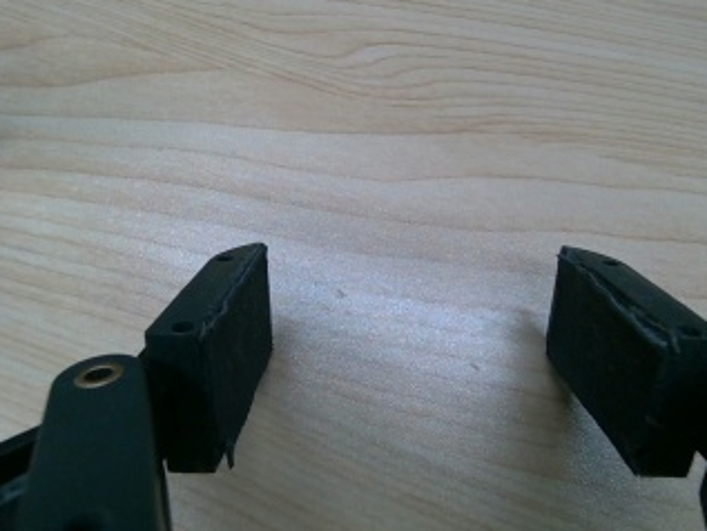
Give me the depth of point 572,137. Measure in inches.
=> 5.3
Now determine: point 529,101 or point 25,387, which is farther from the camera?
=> point 529,101
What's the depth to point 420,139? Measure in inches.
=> 5.3
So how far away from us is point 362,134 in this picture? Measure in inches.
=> 5.3
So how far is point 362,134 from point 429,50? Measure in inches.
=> 1.6
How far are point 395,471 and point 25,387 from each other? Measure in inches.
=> 3.1
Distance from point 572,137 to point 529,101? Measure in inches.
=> 0.7
